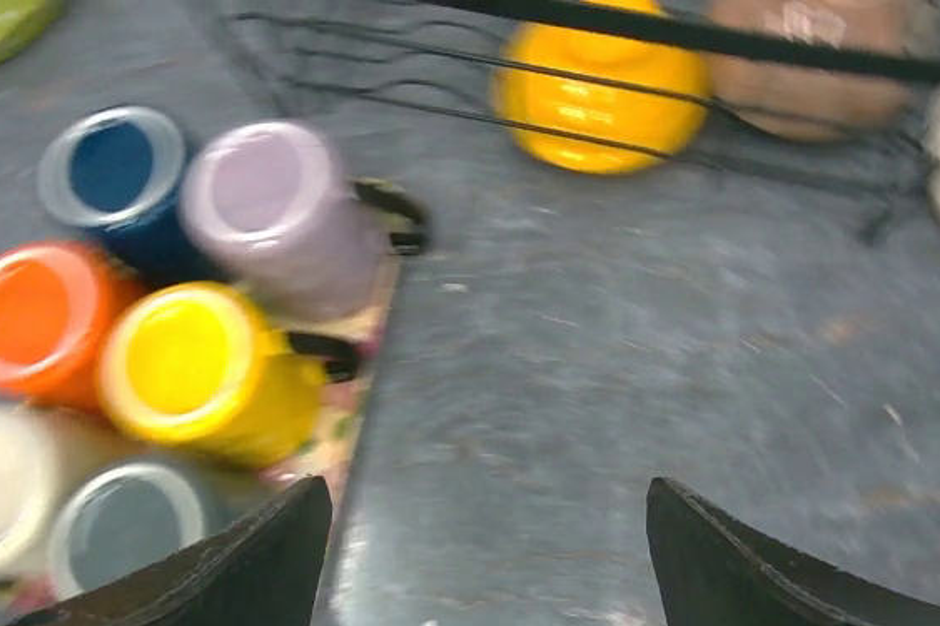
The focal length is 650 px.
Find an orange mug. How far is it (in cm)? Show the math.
Position in the image: (44, 304)
Edges: (15, 395), (73, 242)
Size in pixels = √((73 - 15)² + (395 - 242)²) = 164 px
Real size ≈ 8.4 cm
Distance from the camera = focal length · real size / size in pixels = 650 · 8.4 / 164 = 33.3 cm
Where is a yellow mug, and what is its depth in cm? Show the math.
Position in the image: (201, 376)
Edges: (114, 330), (315, 423)
Size in pixels = √((315 - 114)² + (423 - 330)²) = 221 px
Real size ≈ 11.5 cm
Distance from the camera = focal length · real size / size in pixels = 650 · 11.5 / 221 = 33.8 cm
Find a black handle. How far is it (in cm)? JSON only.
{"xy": [411, 232], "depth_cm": 39.4}
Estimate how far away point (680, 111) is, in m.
0.380
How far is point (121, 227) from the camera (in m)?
0.340
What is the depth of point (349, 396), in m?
0.395
